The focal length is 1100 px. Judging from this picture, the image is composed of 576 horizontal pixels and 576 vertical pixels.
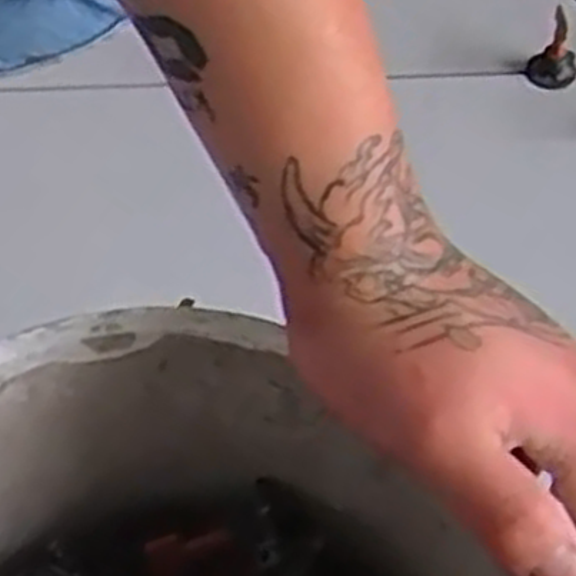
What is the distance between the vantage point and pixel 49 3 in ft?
1.467

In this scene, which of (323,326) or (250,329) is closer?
(323,326)

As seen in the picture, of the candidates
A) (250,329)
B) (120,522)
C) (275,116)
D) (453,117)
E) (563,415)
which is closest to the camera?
(275,116)

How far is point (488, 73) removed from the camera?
0.720 metres

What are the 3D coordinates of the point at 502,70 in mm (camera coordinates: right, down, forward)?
(143, -144, 724)

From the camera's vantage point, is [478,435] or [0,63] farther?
[0,63]

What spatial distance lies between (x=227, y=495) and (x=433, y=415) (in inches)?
6.52

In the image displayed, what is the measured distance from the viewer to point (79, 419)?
15.72 inches

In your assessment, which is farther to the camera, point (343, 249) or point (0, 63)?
point (0, 63)

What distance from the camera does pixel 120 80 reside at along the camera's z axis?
725 millimetres

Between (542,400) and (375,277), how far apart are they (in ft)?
0.191

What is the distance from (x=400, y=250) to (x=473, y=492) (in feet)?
0.225

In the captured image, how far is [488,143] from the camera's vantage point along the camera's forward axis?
708mm

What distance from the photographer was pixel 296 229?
306 millimetres

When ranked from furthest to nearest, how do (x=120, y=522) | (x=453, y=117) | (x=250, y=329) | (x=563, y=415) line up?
(x=453, y=117) → (x=120, y=522) → (x=250, y=329) → (x=563, y=415)

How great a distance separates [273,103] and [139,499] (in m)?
0.222

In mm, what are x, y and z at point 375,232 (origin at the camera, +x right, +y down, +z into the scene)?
(24, -16, 306)

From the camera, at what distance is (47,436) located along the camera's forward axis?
402 millimetres

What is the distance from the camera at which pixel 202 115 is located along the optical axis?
0.984 ft

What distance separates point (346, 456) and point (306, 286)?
0.096 meters

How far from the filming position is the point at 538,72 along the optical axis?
71.5 cm

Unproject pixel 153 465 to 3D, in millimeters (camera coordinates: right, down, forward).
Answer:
(-52, 68, 437)

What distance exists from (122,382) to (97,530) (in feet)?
0.315
